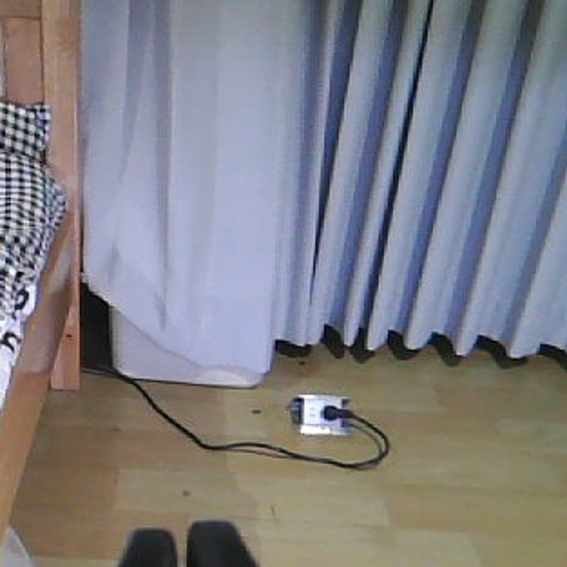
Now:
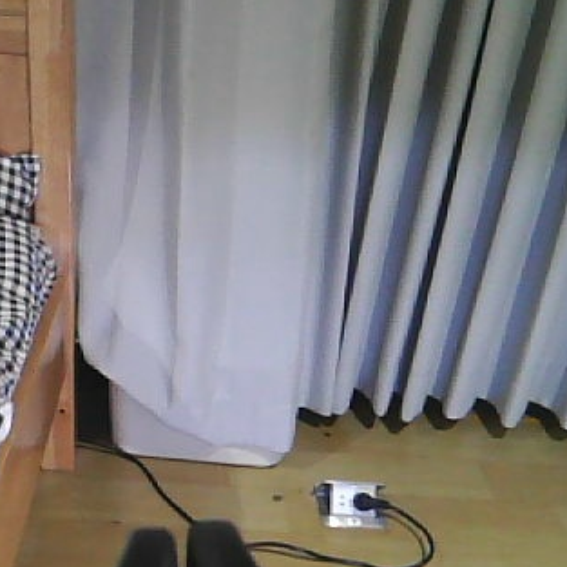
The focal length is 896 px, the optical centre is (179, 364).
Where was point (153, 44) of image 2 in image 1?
[146, 11]
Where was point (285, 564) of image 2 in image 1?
[262, 461]
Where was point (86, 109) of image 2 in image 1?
[89, 68]
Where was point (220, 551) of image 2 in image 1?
on the gripper
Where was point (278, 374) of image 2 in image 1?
[256, 301]
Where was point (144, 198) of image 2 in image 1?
[139, 146]
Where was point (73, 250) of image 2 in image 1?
[78, 190]
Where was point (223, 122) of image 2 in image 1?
[207, 78]
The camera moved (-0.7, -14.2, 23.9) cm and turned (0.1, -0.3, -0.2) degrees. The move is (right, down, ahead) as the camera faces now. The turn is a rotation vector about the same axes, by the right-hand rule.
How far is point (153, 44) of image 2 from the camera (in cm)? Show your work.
In image 1: (146, 11)
Lens distortion: small
With the camera's turn undone = (146, 11) rotated by (-0.1, 0.3, 0.2) degrees = (152, 13)
Parallax in y = 13 − 44 = -31 px
Pixels from centre = 13 − 364 = -351 px
Depth = (focal length × move down − pixels from centre × move ahead) / parallax = (896 × (-14.2) − (-351) × 23.9) / (-31) = (-12723.2 − (-8388.9)) / (-31) = -4334.3 / (-31) = 139.8 cm
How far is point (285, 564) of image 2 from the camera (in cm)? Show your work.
In image 1: (262, 461)
Lens distortion: small
With the camera's turn undone = (262, 461) rotated by (-0.1, 0.3, 0.2) degrees = (266, 463)
Parallax in y = 463 − 564 = -101 px
Pixels from centre = 463 − 364 = 99 px
Depth = (focal length × move down − pixels from centre × move ahead) / parallax = (896 × (-14.2) − 99 × 23.9) / (-101) = (-12723.2 − 2366.1) / (-101) = -15089.3 / (-101) = 149.4 cm
